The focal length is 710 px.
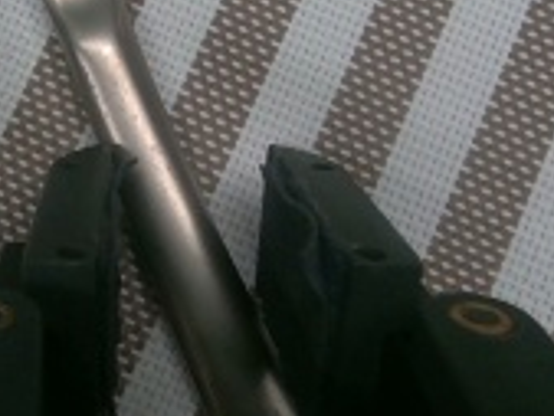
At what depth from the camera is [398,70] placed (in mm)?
120

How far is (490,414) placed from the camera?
0.198 ft

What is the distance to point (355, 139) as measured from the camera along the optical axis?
0.118 m

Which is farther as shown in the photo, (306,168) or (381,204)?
(381,204)

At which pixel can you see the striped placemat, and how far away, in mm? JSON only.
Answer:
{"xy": [503, 44], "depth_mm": 124}

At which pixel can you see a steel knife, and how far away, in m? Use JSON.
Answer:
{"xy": [96, 8], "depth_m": 0.108}

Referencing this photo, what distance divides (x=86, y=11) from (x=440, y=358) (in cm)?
7.4

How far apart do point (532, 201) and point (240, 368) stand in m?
0.057

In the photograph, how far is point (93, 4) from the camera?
0.108 metres

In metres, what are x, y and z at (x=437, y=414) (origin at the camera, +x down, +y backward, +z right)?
(0.017, -0.065, 0.013)

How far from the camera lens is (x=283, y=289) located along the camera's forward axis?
88mm

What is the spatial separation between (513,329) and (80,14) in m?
0.075

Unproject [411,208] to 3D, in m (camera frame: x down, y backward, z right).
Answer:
(0.000, -0.119, 0.020)

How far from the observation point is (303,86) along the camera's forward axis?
0.382 feet

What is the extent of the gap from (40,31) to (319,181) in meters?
0.052

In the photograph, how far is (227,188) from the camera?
11.2 centimetres

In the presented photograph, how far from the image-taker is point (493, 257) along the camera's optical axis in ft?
0.397

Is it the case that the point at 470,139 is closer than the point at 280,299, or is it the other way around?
the point at 280,299

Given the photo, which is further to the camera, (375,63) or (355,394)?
(375,63)
